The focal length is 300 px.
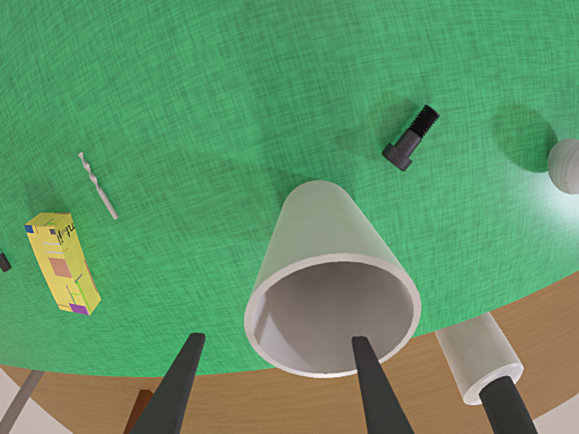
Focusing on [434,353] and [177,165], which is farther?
[434,353]

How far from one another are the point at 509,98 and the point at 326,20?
5.33 inches

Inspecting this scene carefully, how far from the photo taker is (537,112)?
0.160 metres

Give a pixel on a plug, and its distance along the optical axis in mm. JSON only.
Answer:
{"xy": [4, 262], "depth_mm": 224}

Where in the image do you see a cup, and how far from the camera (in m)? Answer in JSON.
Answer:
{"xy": [327, 294], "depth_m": 0.166}

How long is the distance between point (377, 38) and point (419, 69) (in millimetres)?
32

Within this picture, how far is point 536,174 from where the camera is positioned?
181 millimetres

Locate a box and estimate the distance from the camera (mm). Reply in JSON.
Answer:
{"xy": [62, 261], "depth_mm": 195}

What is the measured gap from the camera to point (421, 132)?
6.33 inches

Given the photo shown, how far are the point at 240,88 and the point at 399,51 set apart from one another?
0.321ft

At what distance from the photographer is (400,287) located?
0.387 ft

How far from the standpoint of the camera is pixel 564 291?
1.471 metres

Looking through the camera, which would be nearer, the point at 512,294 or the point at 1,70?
the point at 1,70

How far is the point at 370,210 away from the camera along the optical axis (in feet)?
0.649

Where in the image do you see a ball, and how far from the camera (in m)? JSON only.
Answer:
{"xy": [564, 165], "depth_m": 0.147}

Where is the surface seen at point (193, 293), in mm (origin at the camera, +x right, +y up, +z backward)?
(-79, -63, -233)

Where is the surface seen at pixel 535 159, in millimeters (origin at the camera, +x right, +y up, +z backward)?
(190, 44, -176)

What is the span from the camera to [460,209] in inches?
7.71

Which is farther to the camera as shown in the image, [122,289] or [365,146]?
[122,289]

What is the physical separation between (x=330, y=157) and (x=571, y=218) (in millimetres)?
244

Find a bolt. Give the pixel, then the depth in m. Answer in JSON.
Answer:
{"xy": [411, 138], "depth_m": 0.161}

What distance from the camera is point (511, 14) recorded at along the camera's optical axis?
0.132 m
